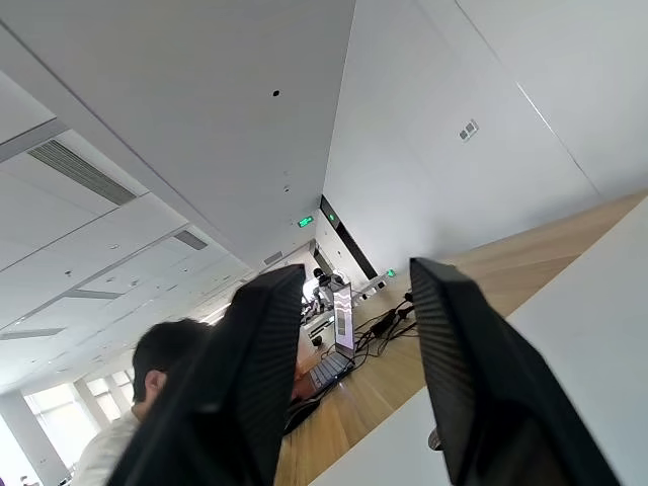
<question>point <49, 143> or point <426, 352> nearer to camera</question>
<answer>point <426, 352></answer>
<question>What's the depth of point <491, 65> in this frame? A rough figure will do. Say it as you would aloud.</question>
<answer>nine hundred eighty-three millimetres</answer>
<question>Would you say point <366, 351> sits under 2000 millimetres away from the camera? True or false?</question>
<answer>true</answer>
<question>Point <457, 32> nearer to the lens than point <49, 122>? True or false?</question>
<answer>true</answer>
